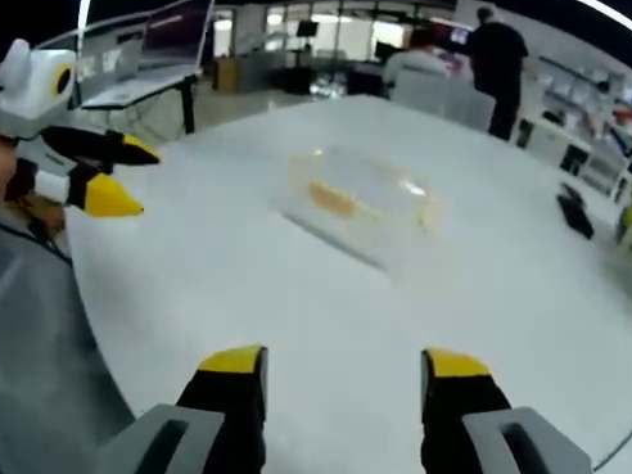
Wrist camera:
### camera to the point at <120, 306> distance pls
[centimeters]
23.2 centimeters

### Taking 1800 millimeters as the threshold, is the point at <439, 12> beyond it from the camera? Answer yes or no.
yes

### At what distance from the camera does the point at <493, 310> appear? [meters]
0.249 meters

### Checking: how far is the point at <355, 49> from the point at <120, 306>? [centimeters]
555.1 centimeters

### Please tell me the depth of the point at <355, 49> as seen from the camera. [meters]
4.299 meters

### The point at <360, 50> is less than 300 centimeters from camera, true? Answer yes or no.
no

